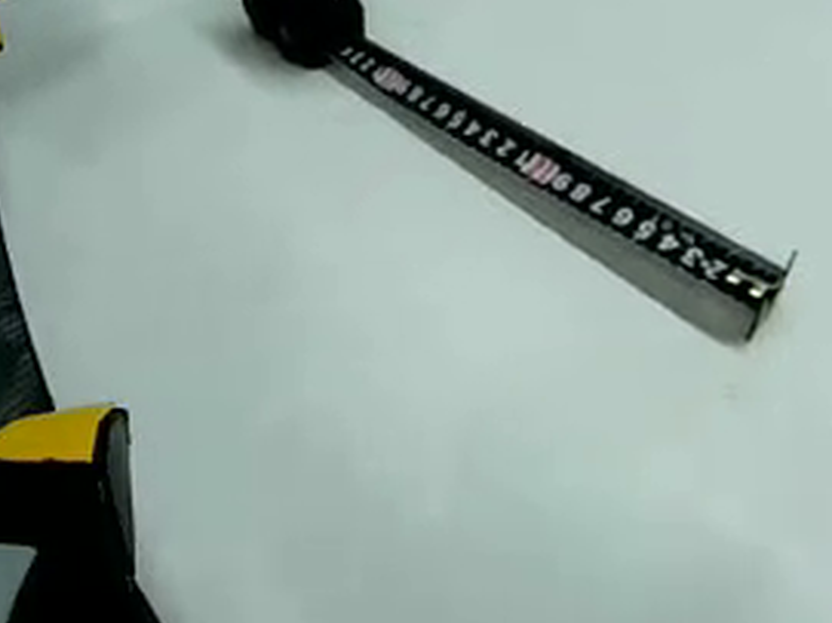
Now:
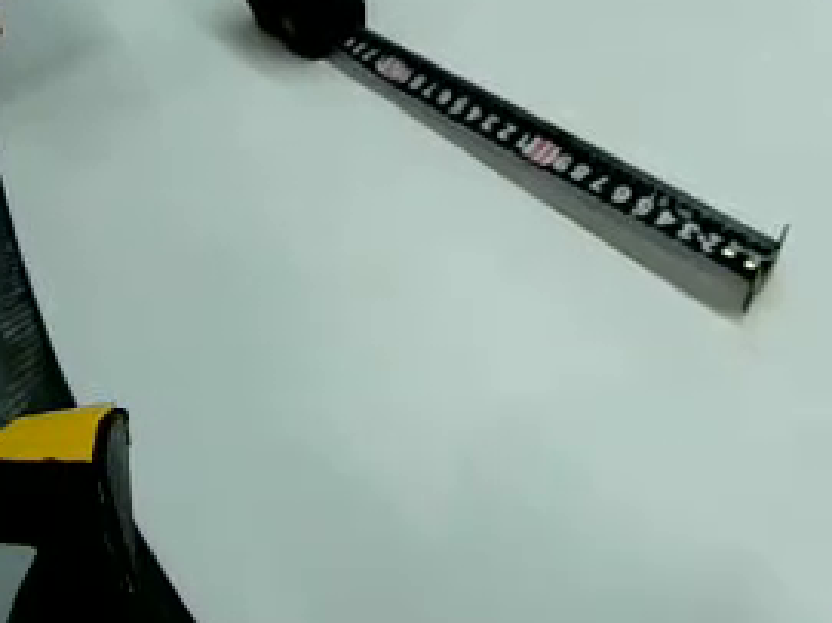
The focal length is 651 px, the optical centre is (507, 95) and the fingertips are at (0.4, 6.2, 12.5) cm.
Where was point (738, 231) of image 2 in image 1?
[743, 257]
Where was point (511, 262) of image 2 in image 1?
[506, 284]
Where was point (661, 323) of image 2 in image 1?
[662, 347]
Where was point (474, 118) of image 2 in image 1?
[472, 133]
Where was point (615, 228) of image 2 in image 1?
[615, 252]
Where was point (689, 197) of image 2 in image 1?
[692, 221]
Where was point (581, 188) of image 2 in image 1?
[581, 209]
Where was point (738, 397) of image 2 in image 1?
[741, 422]
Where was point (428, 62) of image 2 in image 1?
[425, 74]
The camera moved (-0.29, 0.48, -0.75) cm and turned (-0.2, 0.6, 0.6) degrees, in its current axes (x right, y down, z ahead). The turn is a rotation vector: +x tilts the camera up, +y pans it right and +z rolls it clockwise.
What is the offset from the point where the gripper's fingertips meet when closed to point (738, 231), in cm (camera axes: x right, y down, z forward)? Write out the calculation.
Same point in image 1: (743, 257)
Lens distortion: too large to triangulate
Depth by eye ≈ 21.4 cm
Right of the camera ≈ 8.0 cm
Down from the camera ≈ 4.7 cm
From the fingertips = (right, down, depth) − fingertips = (8.0, 4.7, 21.4) − (0.4, 6.2, 12.5) = (7.6, -1.5, 8.9) cm
Between the fingers? no
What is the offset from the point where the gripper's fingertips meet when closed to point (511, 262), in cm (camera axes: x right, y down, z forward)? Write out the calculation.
Same point in image 1: (506, 284)
Lens distortion: small
Corrected for the turn = (506, 284) rotated by (0.2, -0.6, -0.6) degrees = (501, 282)
Parallax in y = 282 − 262 = 20 px
Pixels from centre = 282 − 95 = 187 px
Depth = (focal length × move down − pixels from centre × move ahead) / parallax = (651 × 0.48 − 187 × (-0.75)) / 20 = (312.48 − (-140.25)) / 20 = 452.73 / 20 = 22.6 cm
Right of the camera = (x − centre x) × depth / focal length = (511 − 507) × 22.6 / 651 = 0.1 cm
Down from the camera = (y − centre y) × depth / focal length = (262 − 95) × 22.6 / 651 = 5.8 cm
From the fingertips = (right, down, depth) − fingertips = (0.1, 5.8, 22.6) − (0.4, 6.2, 12.5) = (-0.3, -0.4, 10.1) cm
Between the fingers? no
